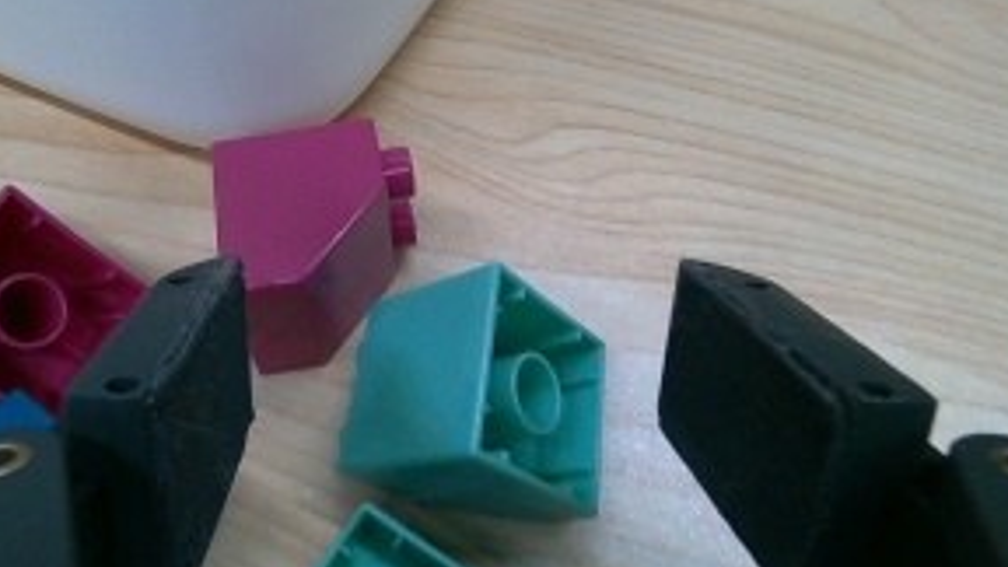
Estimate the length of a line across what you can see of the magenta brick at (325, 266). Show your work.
Real size ~ 4.0 cm
Edge pixels: (303, 132), (339, 349)
Apparent size = sqrt((339 - 303)**2 + (349 - 132)**2) = 220 px
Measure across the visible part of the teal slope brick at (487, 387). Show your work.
Real size ~ 4.2 cm
Edge pixels: (359, 363), (600, 409)
Apparent size = sqrt((600 - 359)**2 + (409 - 363)**2) = 245 px
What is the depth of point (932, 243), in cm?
15.2
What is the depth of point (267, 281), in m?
0.113
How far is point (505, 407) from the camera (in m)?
0.116
